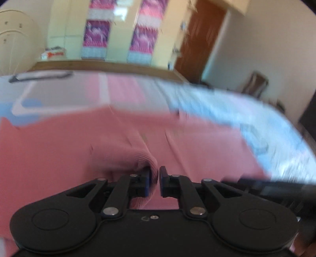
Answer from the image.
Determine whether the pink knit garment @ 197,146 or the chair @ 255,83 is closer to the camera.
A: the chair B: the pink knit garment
B
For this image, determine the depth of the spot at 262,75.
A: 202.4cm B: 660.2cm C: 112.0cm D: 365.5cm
A
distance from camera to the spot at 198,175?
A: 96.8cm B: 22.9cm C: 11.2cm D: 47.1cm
B
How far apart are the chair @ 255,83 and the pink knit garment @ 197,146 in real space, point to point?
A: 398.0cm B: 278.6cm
B
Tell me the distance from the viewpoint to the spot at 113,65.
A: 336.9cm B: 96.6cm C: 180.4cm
C
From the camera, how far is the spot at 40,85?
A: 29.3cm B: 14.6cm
A
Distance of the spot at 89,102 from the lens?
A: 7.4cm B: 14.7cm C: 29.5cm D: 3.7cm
C
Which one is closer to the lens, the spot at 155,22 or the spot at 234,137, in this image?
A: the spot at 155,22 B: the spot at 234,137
B
